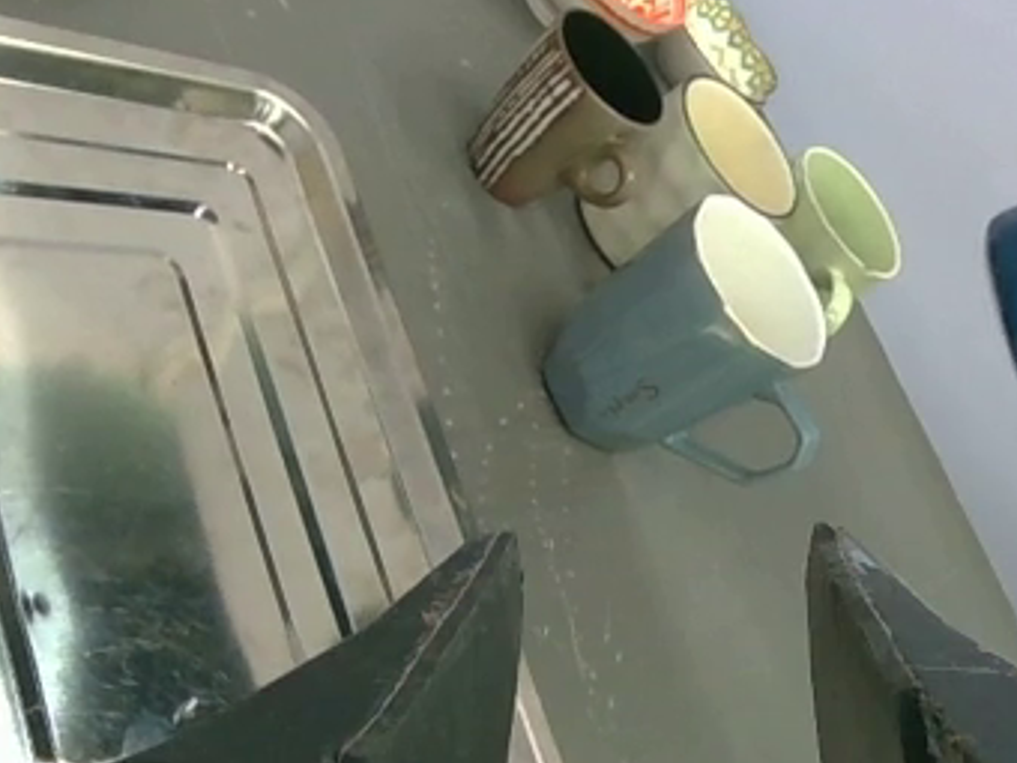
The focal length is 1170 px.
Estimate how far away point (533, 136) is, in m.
0.547
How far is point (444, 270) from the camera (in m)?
0.530
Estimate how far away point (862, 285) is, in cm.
65.6
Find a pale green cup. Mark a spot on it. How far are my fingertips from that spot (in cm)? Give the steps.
Where the fingertips would meet: pixel (660, 559), depth ≈ 14.9 cm
Pale green cup: pixel (839, 228), depth ≈ 70.3 cm
Forward = object depth − fingertip depth = 70.3 − 14.9 = 55.4 cm
Right of the fingertips ≈ 11.1 cm
Down from the fingertips ≈ -12.7 cm
Straight-line distance = √(forward² + right² + down²) = √(55.4² + 11.1² + (-12.7)²) = 57.9 cm
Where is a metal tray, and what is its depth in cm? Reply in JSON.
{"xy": [61, 435], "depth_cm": 36.1}
